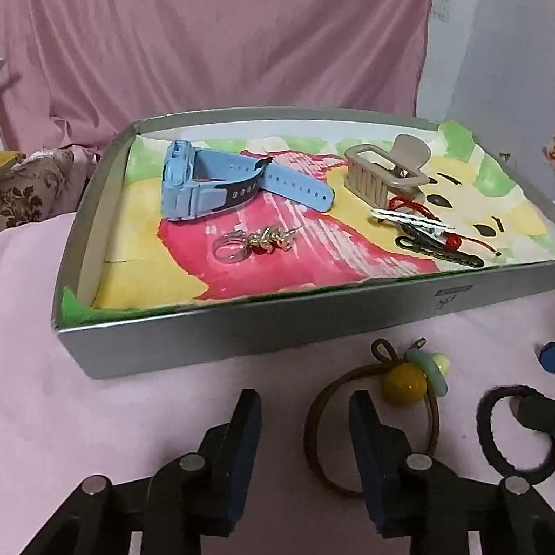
If the photo were rotated 180 degrees, which side would the yellow bead seen at <404, 384> end up on, left or right?
left
In the camera view, does sliding the blue watch away from the yellow bead seen at <404, 384> mean moving it left or right?
left
Suppose the image is a map with north at the top. Is the yellow bead seen at <404, 384> north of the blue watch?
no
Taking the top-left corner as the origin, which would have the minimum y pixel coordinate, the blue watch or the yellow bead seen at <404, 384>?
the blue watch
